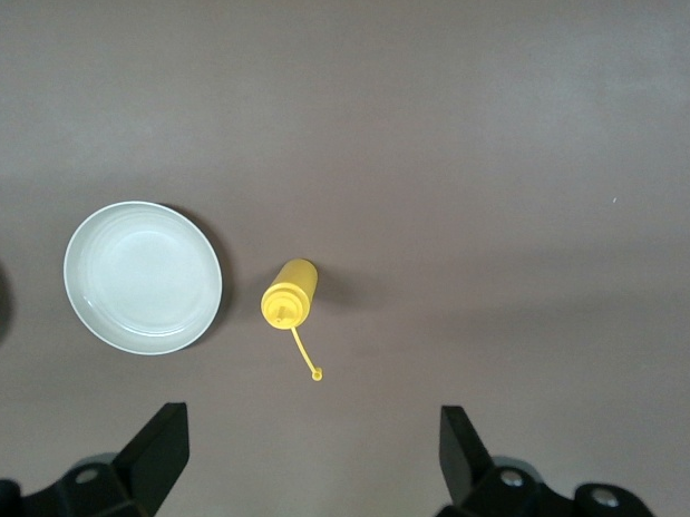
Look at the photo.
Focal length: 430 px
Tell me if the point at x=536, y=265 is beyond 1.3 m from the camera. No
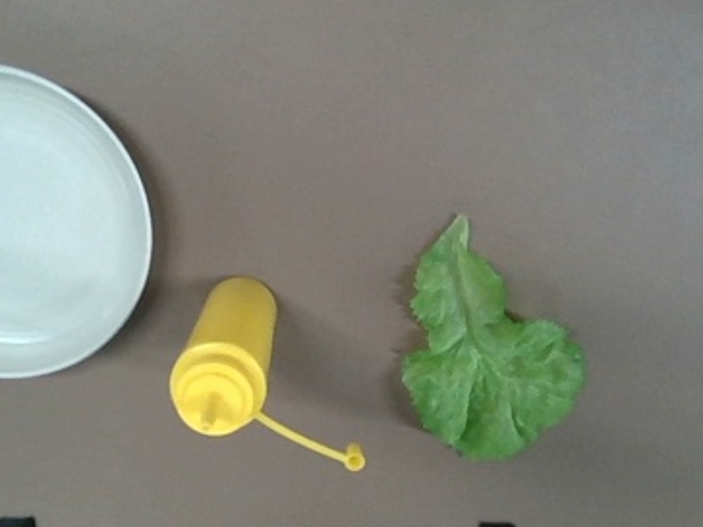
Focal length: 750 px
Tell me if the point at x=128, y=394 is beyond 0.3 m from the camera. Yes
